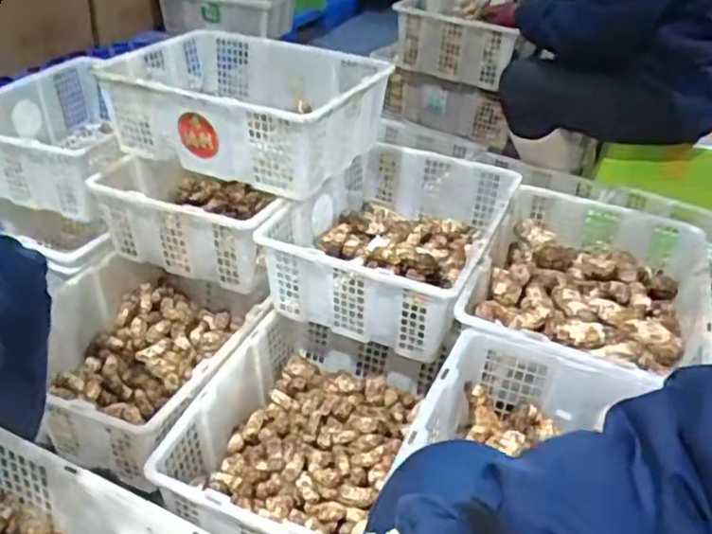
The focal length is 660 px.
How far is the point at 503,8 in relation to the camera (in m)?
1.30

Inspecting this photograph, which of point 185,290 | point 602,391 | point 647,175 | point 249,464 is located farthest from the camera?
point 647,175

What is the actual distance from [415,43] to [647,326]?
780mm

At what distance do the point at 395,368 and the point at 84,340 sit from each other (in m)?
0.55

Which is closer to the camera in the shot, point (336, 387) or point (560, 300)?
point (560, 300)

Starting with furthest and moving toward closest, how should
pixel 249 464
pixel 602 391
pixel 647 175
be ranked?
pixel 647 175
pixel 249 464
pixel 602 391

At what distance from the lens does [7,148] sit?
113.7 cm

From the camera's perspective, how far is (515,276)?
3.494 ft

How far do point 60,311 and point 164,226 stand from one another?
240 millimetres

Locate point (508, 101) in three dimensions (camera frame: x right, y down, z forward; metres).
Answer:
(0.348, -0.376, 1.504)

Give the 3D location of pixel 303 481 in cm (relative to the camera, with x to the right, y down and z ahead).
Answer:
(-7.8, 32.0, 98.6)

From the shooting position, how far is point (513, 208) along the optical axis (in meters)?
1.26

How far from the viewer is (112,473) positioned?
1.00 metres

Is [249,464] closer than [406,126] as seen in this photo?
Yes

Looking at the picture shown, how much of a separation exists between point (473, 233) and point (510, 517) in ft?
3.12

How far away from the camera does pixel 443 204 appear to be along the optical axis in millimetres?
1365

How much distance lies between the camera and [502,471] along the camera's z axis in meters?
0.39

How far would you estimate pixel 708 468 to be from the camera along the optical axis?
343 millimetres

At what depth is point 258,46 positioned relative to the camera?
4.012ft

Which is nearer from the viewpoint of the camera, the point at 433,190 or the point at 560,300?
the point at 560,300

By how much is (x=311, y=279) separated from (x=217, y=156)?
0.865ft

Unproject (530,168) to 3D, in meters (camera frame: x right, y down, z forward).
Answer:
(0.427, -0.242, 1.615)

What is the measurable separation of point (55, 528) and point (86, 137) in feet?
3.12
